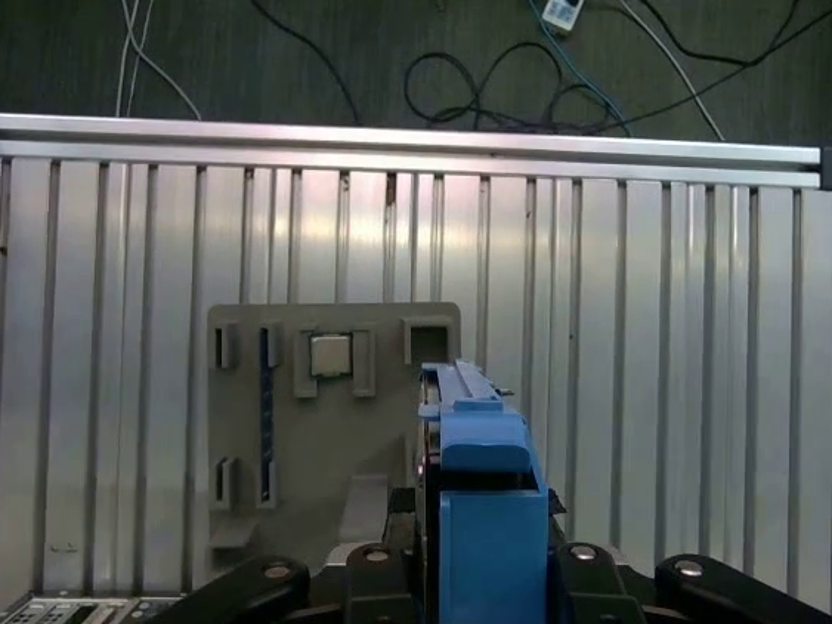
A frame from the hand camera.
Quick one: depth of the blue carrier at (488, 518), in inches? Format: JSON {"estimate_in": 4}
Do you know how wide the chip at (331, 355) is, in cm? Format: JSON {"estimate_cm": 3}
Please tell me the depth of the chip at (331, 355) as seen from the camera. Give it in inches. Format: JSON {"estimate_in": 19}
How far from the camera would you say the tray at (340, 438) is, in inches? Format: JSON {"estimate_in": 19}
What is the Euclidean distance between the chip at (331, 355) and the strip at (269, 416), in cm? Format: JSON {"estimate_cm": 7}
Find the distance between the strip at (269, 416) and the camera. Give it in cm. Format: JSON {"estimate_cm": 48}
